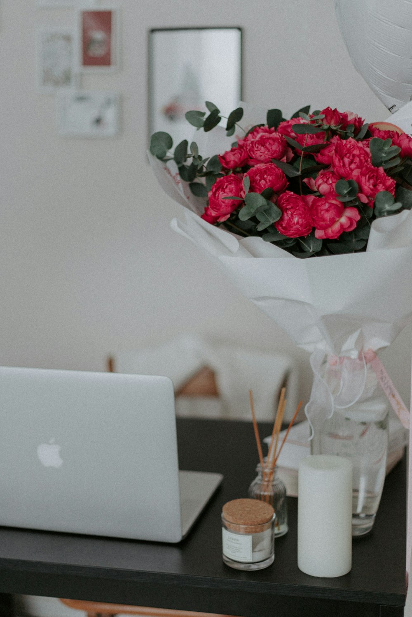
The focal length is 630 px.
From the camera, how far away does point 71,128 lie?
2396 millimetres

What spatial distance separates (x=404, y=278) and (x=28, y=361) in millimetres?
2083

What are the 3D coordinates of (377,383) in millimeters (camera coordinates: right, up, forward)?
(238, -104, 872)

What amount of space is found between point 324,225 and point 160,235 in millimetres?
1667

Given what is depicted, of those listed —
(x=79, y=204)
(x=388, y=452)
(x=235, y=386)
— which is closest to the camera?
(x=388, y=452)

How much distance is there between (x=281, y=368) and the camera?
2.10 metres

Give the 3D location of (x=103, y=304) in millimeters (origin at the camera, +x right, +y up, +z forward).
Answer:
(-409, 17, 2492)

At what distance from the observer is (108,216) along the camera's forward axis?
8.02 feet

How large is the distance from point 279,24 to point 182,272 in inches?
38.0

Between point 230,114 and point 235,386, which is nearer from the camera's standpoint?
point 230,114

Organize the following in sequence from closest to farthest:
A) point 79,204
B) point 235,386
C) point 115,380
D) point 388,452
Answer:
point 115,380 < point 388,452 < point 235,386 < point 79,204

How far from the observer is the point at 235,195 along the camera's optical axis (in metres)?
0.83

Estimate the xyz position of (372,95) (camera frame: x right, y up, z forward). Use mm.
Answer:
(593, 760, 2230)

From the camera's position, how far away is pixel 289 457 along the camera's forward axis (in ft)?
3.37

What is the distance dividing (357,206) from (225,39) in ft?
5.59

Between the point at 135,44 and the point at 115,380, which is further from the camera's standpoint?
the point at 135,44

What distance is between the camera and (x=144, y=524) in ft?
2.84

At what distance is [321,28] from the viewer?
223 centimetres

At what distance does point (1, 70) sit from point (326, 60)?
125 cm

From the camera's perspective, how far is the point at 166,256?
2.42m

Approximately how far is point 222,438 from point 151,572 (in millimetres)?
549

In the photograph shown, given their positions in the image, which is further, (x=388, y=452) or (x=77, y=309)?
(x=77, y=309)

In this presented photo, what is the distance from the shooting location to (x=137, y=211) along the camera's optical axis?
2.42 metres
